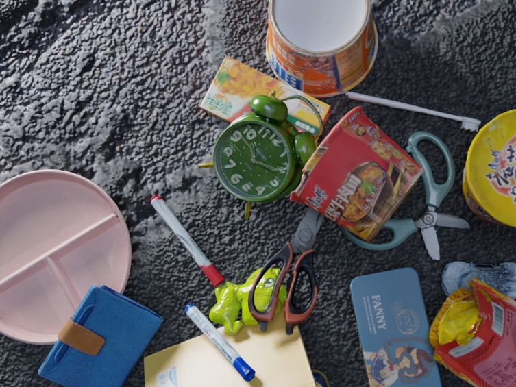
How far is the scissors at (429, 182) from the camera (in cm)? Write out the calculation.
Opposite edges: (443, 141), (362, 248)
Actual size parallel to the image plane ≈ 17.3 cm
Apparent size = √((443 − 362)² + (248 − 141)²) = 134 px
Focal length ≈ 630 px
Depth = focal length × actual size / apparent size = 630 × 17.3 / 134 = 81.3 cm
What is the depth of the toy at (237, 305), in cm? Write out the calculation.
Opposite edges: (208, 317), (286, 288)
Actual size parallel to the image plane ≈ 10.6 cm
Apparent size = √((286 − 208)² + (317 − 288)²) = 83 px
Depth = focal length × actual size / apparent size = 630 × 10.6 / 83 = 80.5 cm
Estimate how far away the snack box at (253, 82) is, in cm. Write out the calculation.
Opposite edges: (211, 81), (320, 134)
Actual size parallel to the image plane ≈ 16.0 cm
Apparent size = √((320 − 211)² + (134 − 81)²) = 121 px
Depth = focal length × actual size / apparent size = 630 × 16.0 / 121 = 83.3 cm
